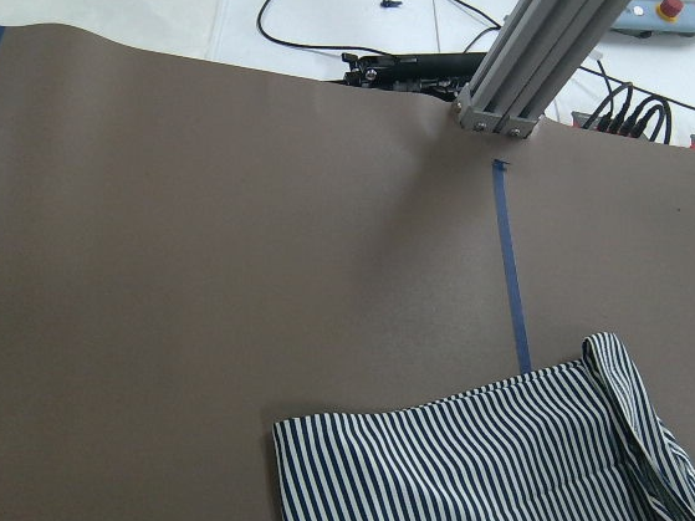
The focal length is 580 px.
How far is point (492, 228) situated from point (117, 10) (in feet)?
1.48

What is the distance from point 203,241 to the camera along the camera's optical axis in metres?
0.40

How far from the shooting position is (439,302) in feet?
1.39

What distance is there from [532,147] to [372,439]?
305mm

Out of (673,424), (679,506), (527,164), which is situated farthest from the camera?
(527,164)

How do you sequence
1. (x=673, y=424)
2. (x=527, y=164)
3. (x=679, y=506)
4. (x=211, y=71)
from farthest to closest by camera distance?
(x=527, y=164) > (x=211, y=71) > (x=673, y=424) > (x=679, y=506)

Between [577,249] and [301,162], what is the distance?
23.8cm

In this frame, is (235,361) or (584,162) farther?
(584,162)

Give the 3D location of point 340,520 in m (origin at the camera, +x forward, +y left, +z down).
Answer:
(0.337, 0.004, 0.153)

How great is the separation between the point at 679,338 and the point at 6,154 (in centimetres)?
52.0

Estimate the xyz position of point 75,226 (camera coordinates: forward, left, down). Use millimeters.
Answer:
(383, 177, -22)

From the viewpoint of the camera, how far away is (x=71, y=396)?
33.5 cm

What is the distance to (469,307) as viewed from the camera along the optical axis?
427 millimetres

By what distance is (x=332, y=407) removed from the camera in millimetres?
368

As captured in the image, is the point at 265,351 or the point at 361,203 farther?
the point at 361,203

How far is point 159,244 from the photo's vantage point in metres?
0.39

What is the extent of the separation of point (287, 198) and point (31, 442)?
225mm

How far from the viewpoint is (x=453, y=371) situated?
0.40 meters

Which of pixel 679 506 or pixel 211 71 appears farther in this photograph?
pixel 211 71

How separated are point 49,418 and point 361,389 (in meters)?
0.18

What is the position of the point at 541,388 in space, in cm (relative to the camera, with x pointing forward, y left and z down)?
(40.9, -13.9, 9.2)

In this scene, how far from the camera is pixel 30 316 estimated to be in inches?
13.80

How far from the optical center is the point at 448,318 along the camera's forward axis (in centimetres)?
41.8
